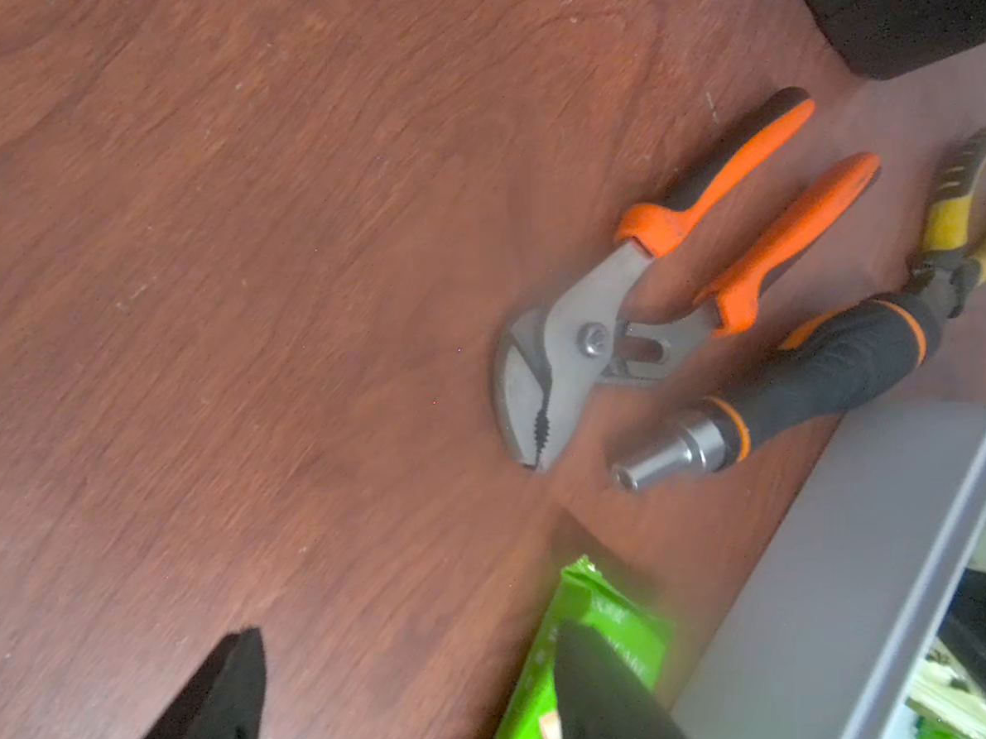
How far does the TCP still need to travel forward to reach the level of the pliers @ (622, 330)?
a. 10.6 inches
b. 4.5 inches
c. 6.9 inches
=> b
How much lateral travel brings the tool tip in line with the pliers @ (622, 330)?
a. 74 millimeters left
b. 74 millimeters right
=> b
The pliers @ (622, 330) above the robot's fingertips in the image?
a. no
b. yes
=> b
